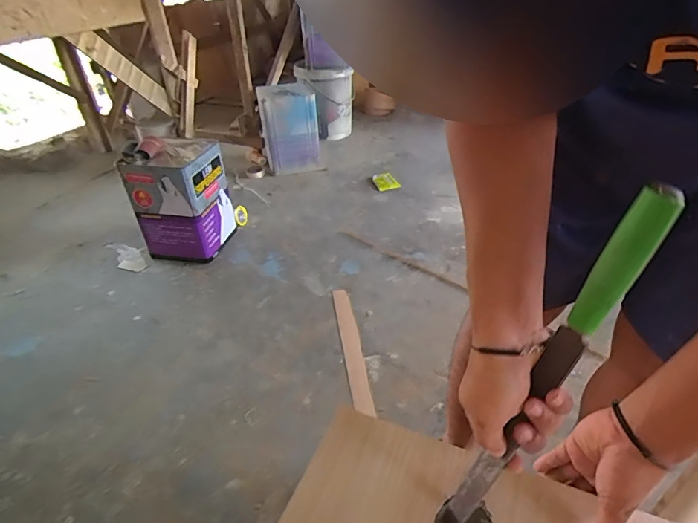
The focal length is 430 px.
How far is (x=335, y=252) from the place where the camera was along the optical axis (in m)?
1.444

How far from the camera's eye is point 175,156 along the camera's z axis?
1331 millimetres

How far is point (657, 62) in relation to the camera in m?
0.261

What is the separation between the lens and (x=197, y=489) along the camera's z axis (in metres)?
0.838

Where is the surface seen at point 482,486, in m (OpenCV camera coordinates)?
(0.121, 0.203, 0.380)

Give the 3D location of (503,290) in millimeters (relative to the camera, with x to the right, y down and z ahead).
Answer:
(122, 23, 333)

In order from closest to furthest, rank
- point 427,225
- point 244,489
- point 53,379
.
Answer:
point 244,489 < point 53,379 < point 427,225

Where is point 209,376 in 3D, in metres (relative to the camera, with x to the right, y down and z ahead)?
(-0.335, 0.276, 1.039)

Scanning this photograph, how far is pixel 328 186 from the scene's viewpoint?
1.827 m

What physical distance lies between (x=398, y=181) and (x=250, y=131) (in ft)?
2.556

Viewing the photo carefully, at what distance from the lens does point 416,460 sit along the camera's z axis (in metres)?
0.456

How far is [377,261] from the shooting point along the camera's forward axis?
4.593ft

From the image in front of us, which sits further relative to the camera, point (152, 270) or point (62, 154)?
point (62, 154)

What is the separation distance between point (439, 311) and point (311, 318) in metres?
0.359

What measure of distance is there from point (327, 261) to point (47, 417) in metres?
0.823

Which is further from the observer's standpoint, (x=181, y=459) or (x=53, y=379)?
(x=53, y=379)

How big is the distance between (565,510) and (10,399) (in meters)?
1.197

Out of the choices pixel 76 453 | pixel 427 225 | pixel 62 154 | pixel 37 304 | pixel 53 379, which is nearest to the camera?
pixel 76 453

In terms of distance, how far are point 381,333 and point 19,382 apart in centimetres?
90.4

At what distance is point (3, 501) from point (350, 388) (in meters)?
0.702

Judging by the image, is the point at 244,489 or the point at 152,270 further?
the point at 152,270

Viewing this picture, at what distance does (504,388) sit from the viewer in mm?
323

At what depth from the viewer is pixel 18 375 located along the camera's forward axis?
3.587 ft
